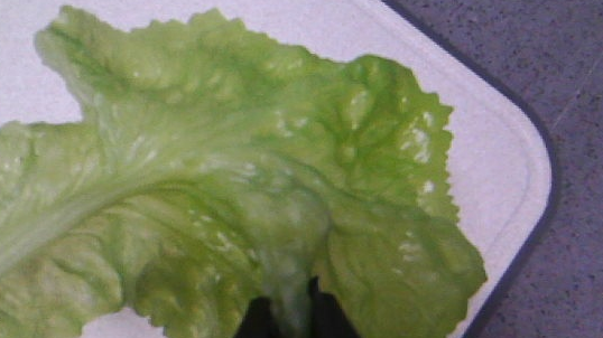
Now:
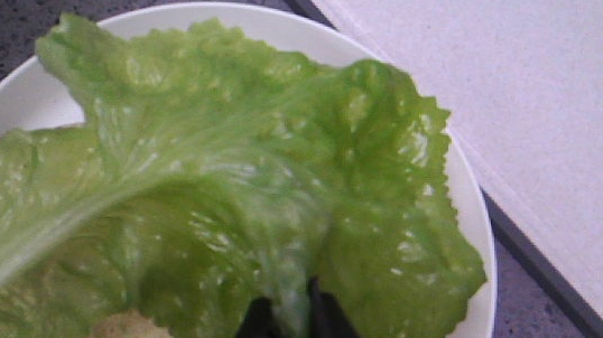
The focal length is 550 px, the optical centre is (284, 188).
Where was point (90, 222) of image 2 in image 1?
moved
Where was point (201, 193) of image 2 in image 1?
moved
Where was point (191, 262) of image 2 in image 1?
moved
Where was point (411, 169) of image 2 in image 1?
moved
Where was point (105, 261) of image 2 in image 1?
moved
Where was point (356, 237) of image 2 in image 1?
moved
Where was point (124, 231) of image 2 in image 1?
moved
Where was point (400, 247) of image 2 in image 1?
moved
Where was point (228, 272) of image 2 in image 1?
moved
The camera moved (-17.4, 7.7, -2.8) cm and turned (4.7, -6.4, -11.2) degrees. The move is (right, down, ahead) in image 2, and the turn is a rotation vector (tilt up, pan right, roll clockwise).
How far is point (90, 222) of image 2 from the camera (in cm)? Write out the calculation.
Same point in image 1: it moved, so can't triangulate
Depth ≈ 13.0 cm
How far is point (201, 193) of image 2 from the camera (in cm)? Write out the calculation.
Same point in image 1: it moved, so can't triangulate
Depth ≈ 12.9 cm
